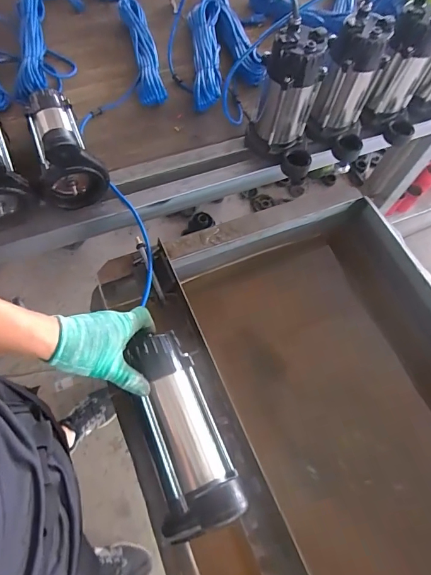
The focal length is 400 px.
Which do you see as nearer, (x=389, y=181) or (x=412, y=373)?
(x=412, y=373)

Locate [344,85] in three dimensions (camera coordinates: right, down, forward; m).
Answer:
(0.240, -0.379, 0.725)

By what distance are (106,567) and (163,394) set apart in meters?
0.860

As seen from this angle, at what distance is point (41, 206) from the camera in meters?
0.712

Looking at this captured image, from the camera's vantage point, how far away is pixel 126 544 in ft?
3.901

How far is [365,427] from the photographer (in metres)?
0.792

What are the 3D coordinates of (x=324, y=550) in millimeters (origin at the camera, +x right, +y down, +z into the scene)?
(182, 440, 737)

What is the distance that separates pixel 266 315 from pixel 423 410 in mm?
325

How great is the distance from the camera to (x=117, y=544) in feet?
3.856

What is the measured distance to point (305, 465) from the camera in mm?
784

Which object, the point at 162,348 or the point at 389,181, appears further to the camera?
the point at 389,181

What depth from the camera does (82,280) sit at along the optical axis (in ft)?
5.195

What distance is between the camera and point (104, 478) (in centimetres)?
127.5

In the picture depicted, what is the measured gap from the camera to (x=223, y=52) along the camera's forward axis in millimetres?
870

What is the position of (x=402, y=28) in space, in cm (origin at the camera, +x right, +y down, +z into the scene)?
(33.5, -46.9, 69.6)

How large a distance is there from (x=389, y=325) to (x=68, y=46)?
96.3 centimetres

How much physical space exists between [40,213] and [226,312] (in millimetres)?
412

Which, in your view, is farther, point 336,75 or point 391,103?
point 391,103

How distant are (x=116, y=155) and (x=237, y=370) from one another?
0.500 m

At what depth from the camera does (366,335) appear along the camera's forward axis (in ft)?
2.633

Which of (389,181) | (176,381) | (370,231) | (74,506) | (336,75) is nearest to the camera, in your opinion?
(74,506)

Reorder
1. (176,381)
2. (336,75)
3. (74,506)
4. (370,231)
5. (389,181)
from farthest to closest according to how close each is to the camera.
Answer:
1. (389,181)
2. (370,231)
3. (336,75)
4. (176,381)
5. (74,506)

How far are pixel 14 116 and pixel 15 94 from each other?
0.044 meters
